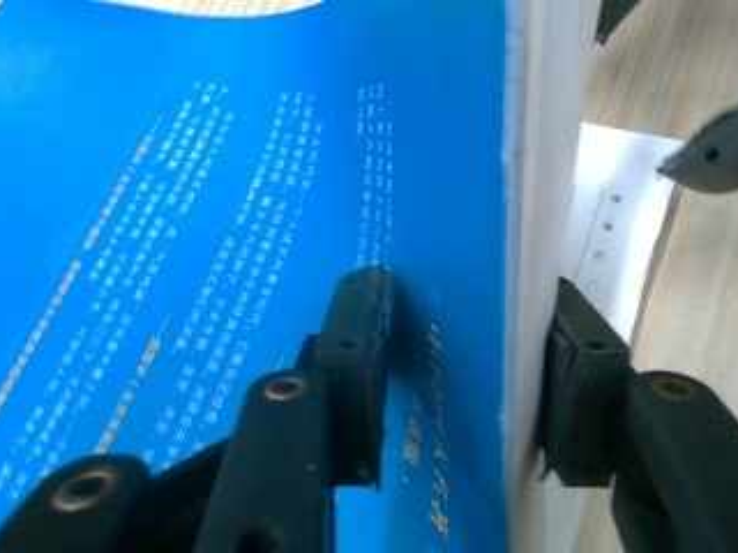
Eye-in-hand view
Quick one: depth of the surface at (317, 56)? 20.0 centimeters
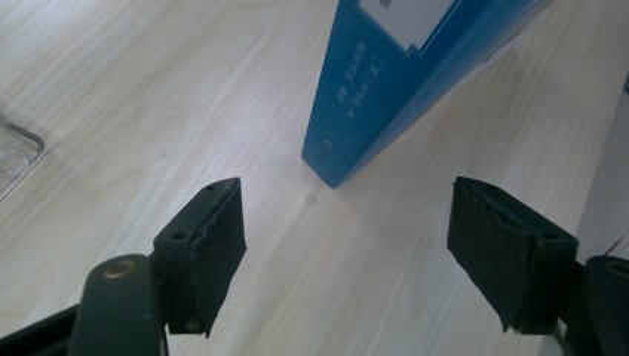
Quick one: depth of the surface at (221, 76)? 19.3 centimeters
